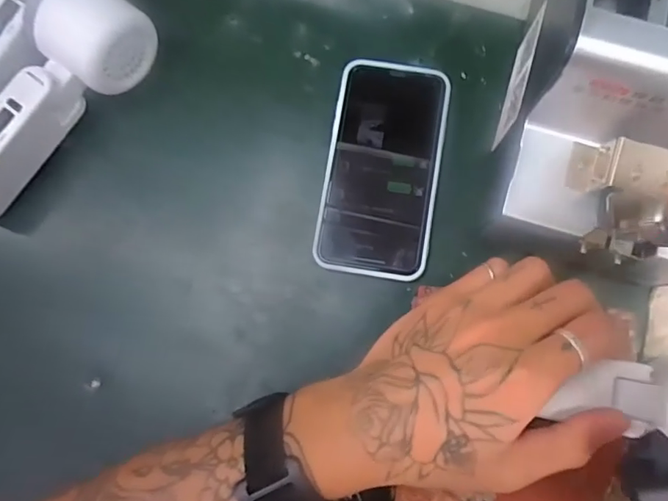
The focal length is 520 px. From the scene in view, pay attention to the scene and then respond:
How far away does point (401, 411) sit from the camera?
0.248 m

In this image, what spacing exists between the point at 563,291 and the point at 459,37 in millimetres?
205

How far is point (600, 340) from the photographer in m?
0.235

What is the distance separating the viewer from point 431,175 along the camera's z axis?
1.110 ft

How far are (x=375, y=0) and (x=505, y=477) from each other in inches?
12.50

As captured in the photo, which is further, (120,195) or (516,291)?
(120,195)

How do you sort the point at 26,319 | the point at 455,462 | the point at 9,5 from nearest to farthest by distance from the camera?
the point at 455,462, the point at 9,5, the point at 26,319

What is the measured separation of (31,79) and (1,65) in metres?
0.018

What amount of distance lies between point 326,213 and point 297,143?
2.05 inches

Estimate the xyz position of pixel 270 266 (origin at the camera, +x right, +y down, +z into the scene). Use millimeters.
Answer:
(-41, 10, 349)

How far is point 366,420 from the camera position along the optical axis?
9.92 inches

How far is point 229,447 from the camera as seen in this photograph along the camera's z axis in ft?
0.877

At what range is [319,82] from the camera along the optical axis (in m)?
0.361

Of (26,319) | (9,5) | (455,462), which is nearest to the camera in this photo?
(455,462)

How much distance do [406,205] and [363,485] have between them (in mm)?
171

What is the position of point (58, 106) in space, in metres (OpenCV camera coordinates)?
(-0.169, -0.090, 0.340)

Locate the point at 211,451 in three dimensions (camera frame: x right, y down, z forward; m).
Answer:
(-0.061, 0.102, 0.271)

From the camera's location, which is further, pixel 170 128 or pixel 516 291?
pixel 170 128

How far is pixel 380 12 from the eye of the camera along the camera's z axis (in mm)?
366

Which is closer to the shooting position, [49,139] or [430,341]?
[430,341]

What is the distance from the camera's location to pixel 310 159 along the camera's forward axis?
349mm

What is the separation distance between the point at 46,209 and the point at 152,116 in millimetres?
97

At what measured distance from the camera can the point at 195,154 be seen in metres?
0.357
